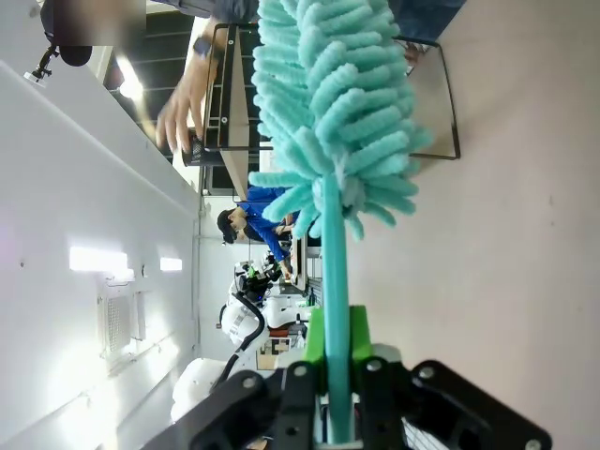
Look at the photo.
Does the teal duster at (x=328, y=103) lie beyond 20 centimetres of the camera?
Nope
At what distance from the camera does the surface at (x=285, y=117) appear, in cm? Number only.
14.4
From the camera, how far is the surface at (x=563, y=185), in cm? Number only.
24.6
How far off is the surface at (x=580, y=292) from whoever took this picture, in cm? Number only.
22.2
